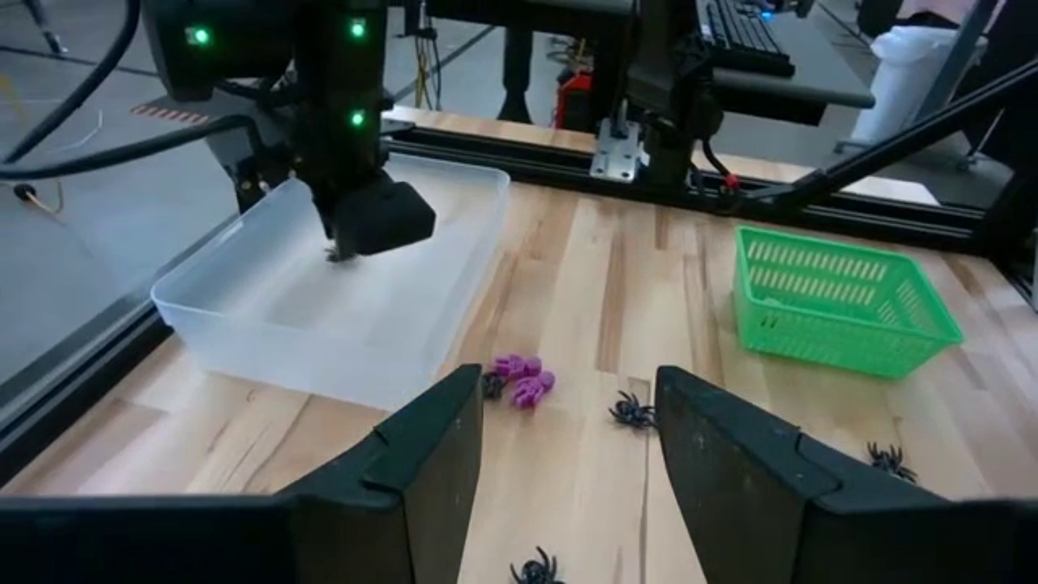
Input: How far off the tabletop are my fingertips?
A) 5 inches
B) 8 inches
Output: B
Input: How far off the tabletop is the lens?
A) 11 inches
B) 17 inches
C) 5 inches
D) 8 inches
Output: A
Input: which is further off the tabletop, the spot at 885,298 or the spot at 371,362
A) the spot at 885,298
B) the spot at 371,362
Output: B
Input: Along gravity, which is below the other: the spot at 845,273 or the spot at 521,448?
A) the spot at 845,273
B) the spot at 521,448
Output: B
